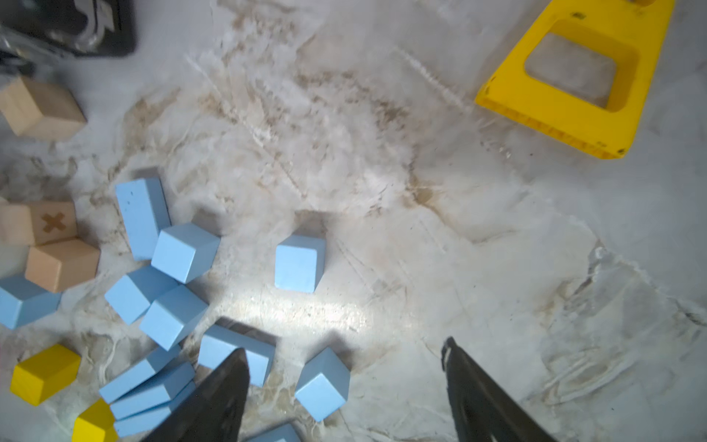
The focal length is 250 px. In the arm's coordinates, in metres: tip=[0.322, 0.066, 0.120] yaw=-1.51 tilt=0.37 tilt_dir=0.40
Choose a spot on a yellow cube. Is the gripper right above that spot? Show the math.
Yellow cube: at (89, 421)
Where the gripper would land: (366, 269)
Error right in the image ≈ -0.241 m
Error up in the image ≈ -0.132 m
Image right, in the arm's axes = (cos(yaw), sin(yaw)) = (cos(-1.51), sin(-1.51)) = (0.061, -0.998)
Image up, in the arm's axes = (-sin(yaw), cos(yaw)) = (0.998, 0.061)
Move = error right × image right + error up × image up = -0.241 × (0.061, -0.998) + (-0.132) × (0.998, 0.061) = (-0.146, 0.232) m
Target = tip + move = (0.322, 0.066) + (-0.146, 0.232) = (0.176, 0.298) m
Distance to move = √((-0.146)² + 0.232²) = 0.274 m
Lined up (within 0.02 m)? 0.274 ≥ 0.02, so no
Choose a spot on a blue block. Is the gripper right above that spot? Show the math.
Blue block: at (141, 197)
Where the gripper would land: (366, 269)
Error right in the image ≈ -0.179 m
Error up in the image ≈ 0.054 m
Image right, in the arm's axes = (cos(yaw), sin(yaw)) = (cos(-1.51), sin(-1.51)) = (0.061, -0.998)
Image up, in the arm's axes = (-sin(yaw), cos(yaw)) = (0.998, 0.061)
Move = error right × image right + error up × image up = -0.179 × (0.061, -0.998) + 0.054 × (0.998, 0.061) = (0.043, 0.182) m
Target = tip + move = (0.322, 0.066) + (0.043, 0.182) = (0.365, 0.248) m
Distance to move = √(0.043² + 0.182²) = 0.187 m
Lined up (within 0.02 m)? 0.187 ≥ 0.02, so no
